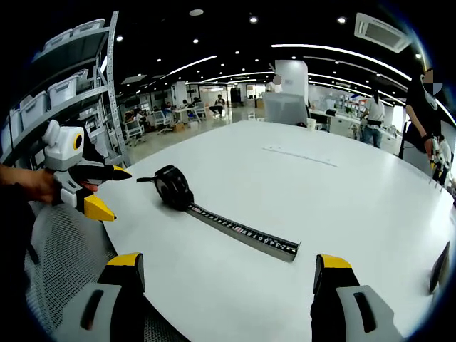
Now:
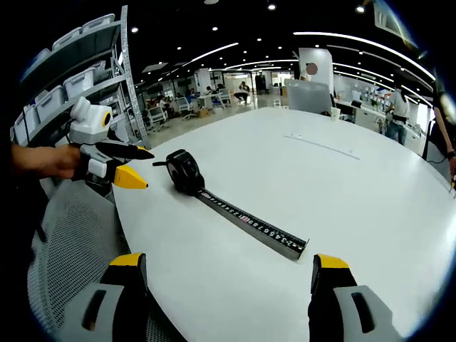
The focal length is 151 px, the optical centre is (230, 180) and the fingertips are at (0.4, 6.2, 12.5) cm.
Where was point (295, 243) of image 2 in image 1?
[288, 246]
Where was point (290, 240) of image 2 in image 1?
[283, 244]
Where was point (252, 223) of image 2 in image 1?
[246, 233]
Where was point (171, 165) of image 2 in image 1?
[160, 181]
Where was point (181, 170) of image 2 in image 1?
[171, 186]
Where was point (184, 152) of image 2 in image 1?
[173, 168]
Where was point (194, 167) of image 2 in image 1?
[184, 183]
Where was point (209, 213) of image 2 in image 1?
[200, 226]
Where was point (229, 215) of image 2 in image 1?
[221, 227]
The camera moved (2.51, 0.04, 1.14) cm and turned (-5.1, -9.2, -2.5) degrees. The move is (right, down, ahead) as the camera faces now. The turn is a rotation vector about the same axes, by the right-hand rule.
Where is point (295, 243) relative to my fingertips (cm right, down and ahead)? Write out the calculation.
Same point in image 1: (288, 246)
Lens distortion: large, but it has little effect on this depth
With the camera's turn undone = (288, 246) rotated by (5.1, 9.2, 2.5) degrees = (312, 238)
Shift in x = 312 - 295 = 17 px
Pixels from centre = 312 - 230 = 82 px
Depth = (focal length × move right - pixels from centre × move ahead) / shift = (151 × 2.51 - 82 × 1.14) / 17 = (379.01 - 93.48) / 17 = 285.53 / 17 = 16.8 cm
Right of the camera ≈ 8.2 cm
Down from the camera ≈ 7.9 cm
Offset = (right, down, depth) - fingertips = (8.2, 7.9, 16.8) - (0.4, 6.2, 12.5) = (7.8, 1.7, 4.3) cm
Between the fingers? no
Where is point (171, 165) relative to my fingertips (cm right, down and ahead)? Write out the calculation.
Same point in image 1: (160, 181)
Lens distortion: too large to triangulate
Estimated depth ≈ 30.0 cm
Right of the camera ≈ -12.5 cm
Down from the camera ≈ -3.2 cm
Offset = (right, down, depth) - fingertips = (-12.5, -3.2, 30.0) - (0.4, 6.2, 12.5) = (-12.9, -9.4, 17.5) cm
Between the fingers? no
